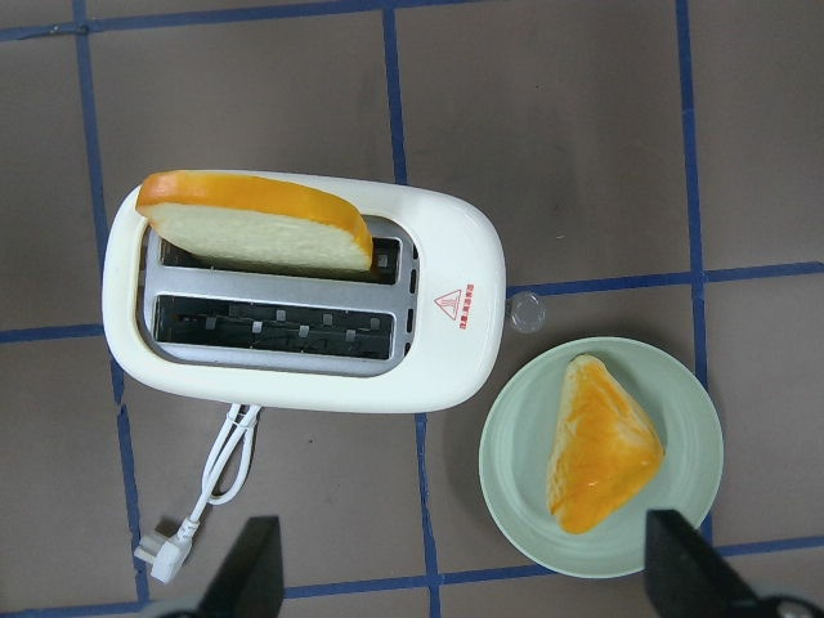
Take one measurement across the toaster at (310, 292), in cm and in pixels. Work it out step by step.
Real span ≈ 21.8 cm
Edges: (103, 275), (503, 308)
Span in the image = √((503 − 103)² + (308 − 275)²) = 401 px
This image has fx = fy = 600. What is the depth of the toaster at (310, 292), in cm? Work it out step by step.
Depth = focal length × real span ÷ span in the image = 600 × 21.8 ÷ 401 = 32.6 cm
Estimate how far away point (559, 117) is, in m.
0.485
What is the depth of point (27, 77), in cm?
46.9
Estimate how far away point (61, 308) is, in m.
0.483
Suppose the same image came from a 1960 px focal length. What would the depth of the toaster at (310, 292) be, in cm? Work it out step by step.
Depth = focal length × real span ÷ span in the image = 1960 × 21.8 ÷ 401 = 106.6 cm
